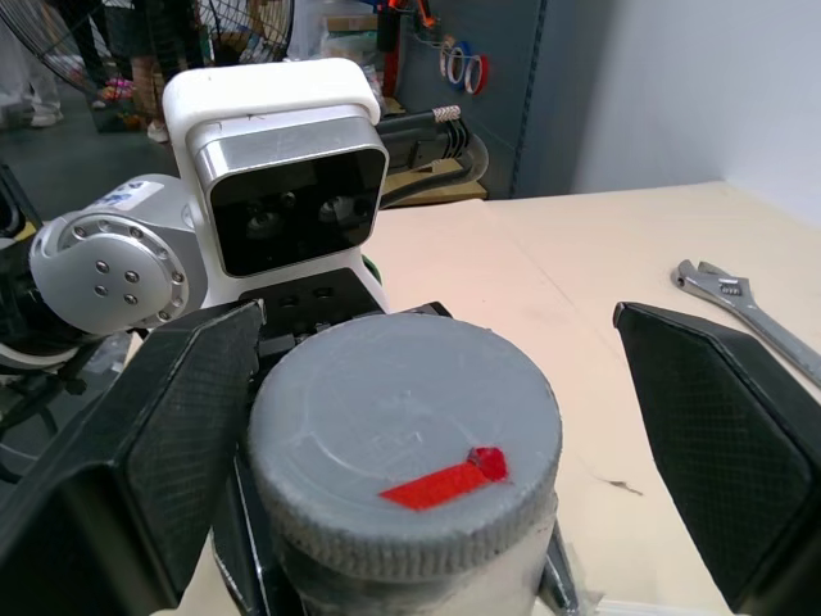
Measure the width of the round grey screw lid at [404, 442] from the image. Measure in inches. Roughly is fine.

About 2 in

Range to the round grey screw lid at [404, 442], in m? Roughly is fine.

About 0.07 m

